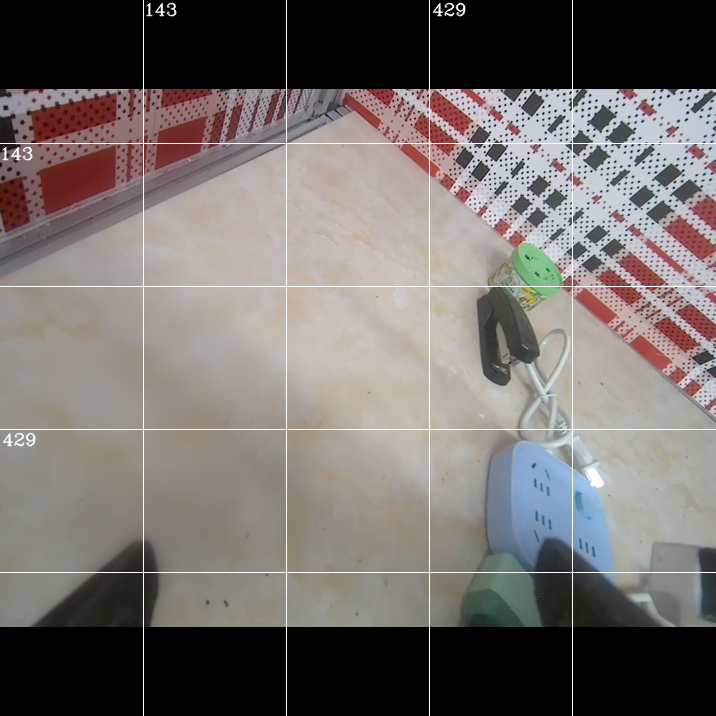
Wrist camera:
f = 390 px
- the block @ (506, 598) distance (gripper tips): 20.4 cm
